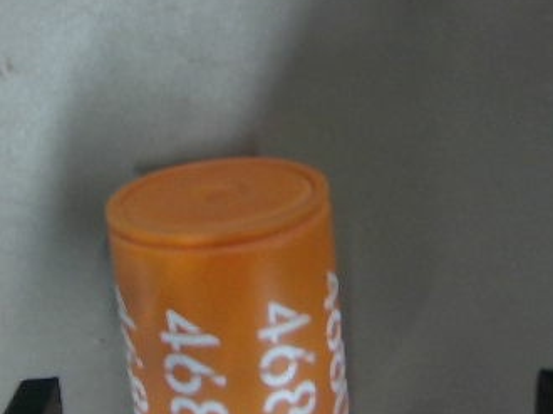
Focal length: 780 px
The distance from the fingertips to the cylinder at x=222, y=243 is 39 mm.
